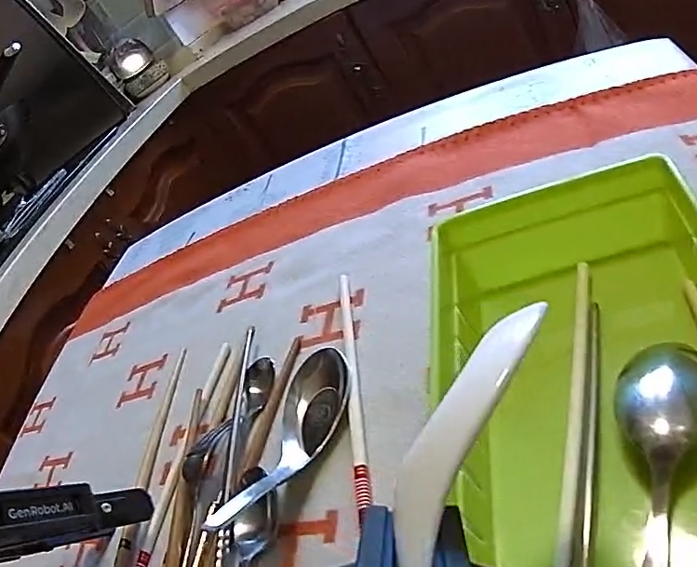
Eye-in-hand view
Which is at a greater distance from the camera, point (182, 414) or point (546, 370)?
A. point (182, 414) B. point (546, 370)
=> A
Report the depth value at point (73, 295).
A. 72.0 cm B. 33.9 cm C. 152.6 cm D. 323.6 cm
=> A
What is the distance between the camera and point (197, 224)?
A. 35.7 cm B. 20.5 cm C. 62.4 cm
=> C
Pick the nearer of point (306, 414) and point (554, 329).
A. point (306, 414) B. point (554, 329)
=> B
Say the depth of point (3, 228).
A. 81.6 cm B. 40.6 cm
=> A
